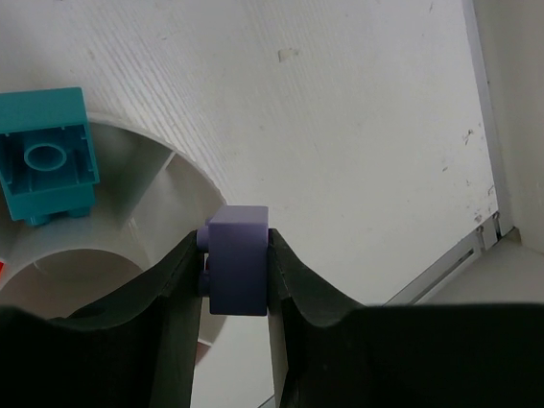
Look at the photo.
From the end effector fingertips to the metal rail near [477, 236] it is 410 millimetres.
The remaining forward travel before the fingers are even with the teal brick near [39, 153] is 16 millimetres.
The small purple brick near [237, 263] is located 26 millimetres from the end effector's fingertips.
